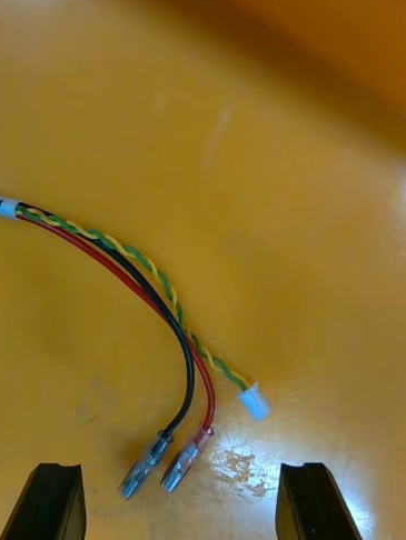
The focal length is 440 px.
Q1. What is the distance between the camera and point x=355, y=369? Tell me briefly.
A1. About 123 millimetres.

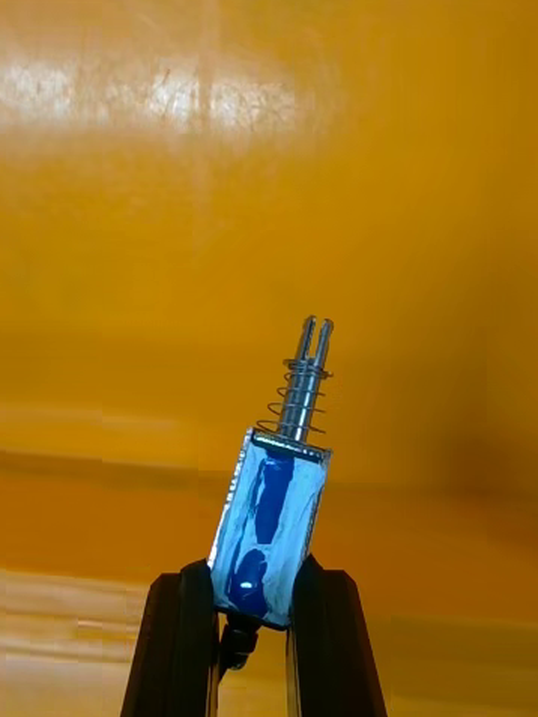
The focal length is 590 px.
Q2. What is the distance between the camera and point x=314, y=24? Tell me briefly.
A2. About 192 millimetres.

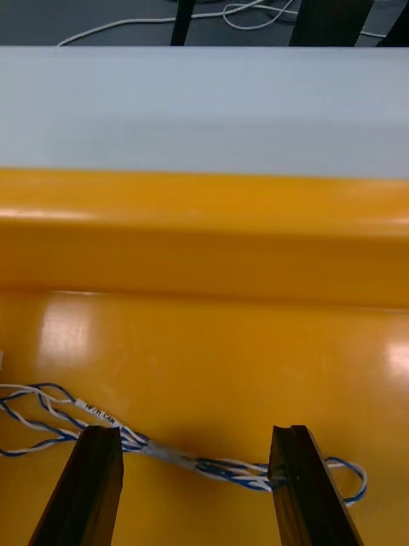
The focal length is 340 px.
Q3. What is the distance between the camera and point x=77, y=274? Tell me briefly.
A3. About 119 millimetres.

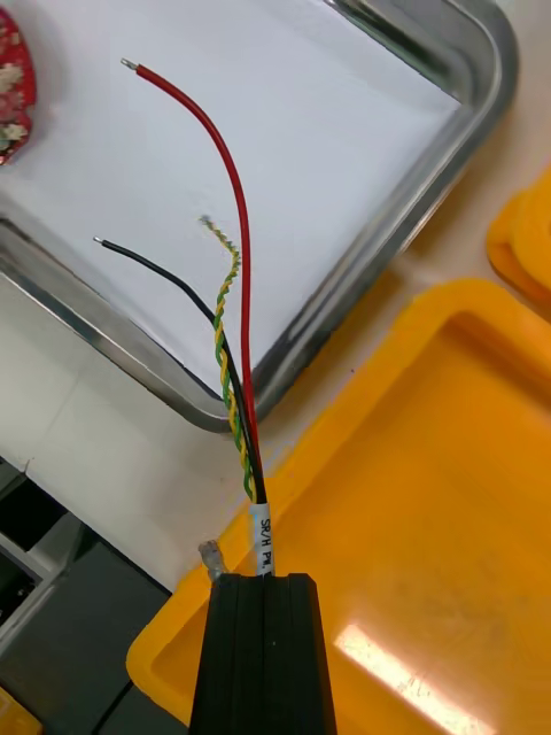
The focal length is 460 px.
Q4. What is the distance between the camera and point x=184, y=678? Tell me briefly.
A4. About 283 millimetres.

